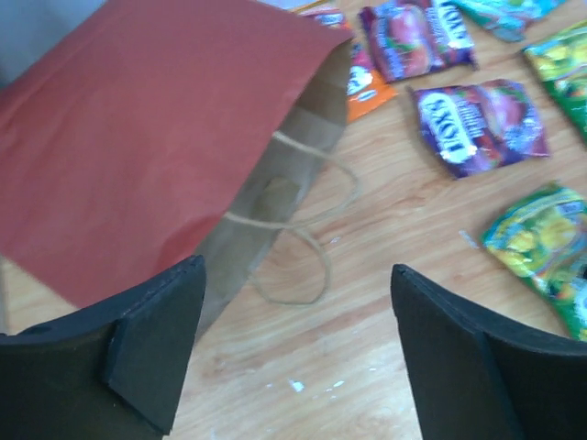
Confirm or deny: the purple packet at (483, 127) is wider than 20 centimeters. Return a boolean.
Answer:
false
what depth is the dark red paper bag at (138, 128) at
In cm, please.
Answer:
28.3 centimeters
